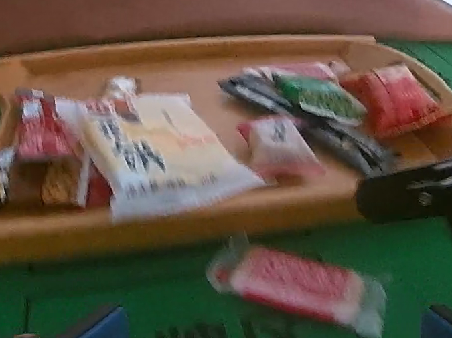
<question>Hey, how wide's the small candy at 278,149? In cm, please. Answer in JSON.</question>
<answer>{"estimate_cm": 3.5}</answer>
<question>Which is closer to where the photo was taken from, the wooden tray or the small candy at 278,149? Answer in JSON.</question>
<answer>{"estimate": "small candy"}</answer>
